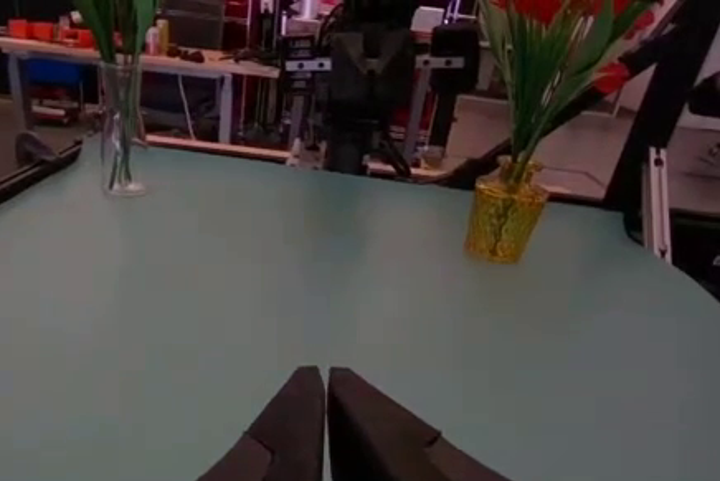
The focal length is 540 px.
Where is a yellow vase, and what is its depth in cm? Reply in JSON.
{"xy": [506, 205], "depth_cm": 53.2}
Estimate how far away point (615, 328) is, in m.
0.459
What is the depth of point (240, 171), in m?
0.732
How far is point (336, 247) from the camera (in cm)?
54.5
